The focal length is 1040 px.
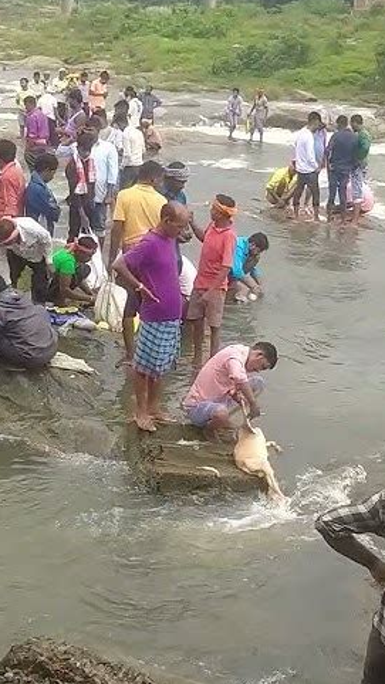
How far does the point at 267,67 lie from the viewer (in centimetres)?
4737

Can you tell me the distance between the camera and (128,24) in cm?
6099

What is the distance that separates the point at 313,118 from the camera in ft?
51.6

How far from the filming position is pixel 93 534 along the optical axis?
612cm

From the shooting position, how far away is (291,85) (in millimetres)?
43624

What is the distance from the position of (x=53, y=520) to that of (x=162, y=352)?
1440 mm

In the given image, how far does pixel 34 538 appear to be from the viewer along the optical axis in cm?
602

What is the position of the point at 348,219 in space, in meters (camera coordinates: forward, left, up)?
(16.04, -2.40, 1.88)

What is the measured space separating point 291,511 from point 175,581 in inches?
47.5

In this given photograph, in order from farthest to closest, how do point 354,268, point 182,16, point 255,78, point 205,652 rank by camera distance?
point 182,16, point 255,78, point 354,268, point 205,652

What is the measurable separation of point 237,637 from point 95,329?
4.40 metres

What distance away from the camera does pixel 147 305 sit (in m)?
6.97

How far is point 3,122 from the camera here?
91.8 ft

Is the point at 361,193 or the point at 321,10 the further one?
the point at 321,10

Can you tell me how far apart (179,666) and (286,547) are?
1.39 metres

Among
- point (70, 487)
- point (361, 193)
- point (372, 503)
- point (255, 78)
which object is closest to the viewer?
point (372, 503)

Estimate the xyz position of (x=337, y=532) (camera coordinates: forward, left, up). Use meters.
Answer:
(3.44, -0.48, -0.64)

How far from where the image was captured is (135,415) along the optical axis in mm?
7453

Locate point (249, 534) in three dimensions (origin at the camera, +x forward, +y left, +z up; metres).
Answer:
(6.31, -0.35, -1.17)

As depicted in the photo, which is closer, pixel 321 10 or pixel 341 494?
pixel 341 494

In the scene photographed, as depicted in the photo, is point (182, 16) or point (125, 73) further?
point (182, 16)

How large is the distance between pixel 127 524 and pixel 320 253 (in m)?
8.57

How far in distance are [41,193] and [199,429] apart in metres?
3.46
